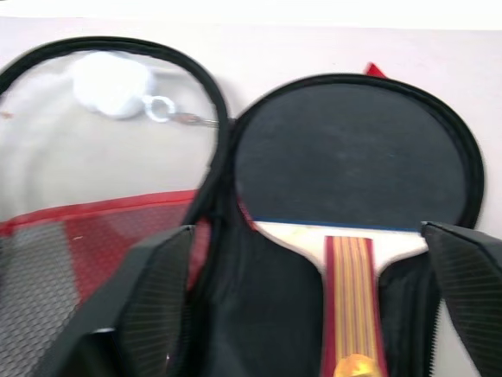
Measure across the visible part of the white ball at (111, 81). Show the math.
Physical size: about 5.0 cm
Edges: (101, 113), (120, 56)
Size in the image = sqrt((120 - 101)^2 + (113 - 56)^2) = 60 px
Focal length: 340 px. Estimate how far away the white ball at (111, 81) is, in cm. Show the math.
Depth = focal length * physical size / size in the image = 340 * 5.0 / 60 = 28.3 cm
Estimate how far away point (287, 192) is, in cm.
22.6
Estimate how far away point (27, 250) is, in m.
0.201
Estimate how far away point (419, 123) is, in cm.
26.9
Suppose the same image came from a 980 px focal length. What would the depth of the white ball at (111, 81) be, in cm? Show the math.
Depth = focal length * physical size / size in the image = 980 * 5.0 / 60 = 81.7 cm
